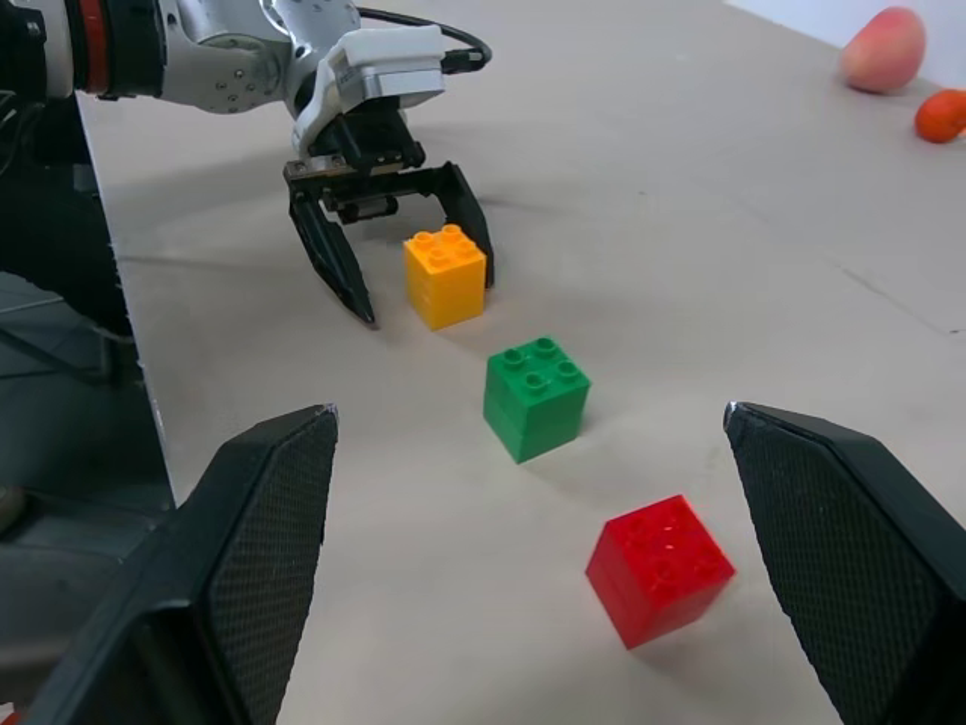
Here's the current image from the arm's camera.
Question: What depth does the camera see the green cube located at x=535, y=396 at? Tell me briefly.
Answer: It's about 9.1 in away.

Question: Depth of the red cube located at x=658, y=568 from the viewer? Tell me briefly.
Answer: 7.2 in.

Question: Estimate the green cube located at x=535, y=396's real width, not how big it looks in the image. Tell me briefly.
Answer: Looks like 1.8 in.

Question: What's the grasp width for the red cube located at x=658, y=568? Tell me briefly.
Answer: Looks like 1.6 in.

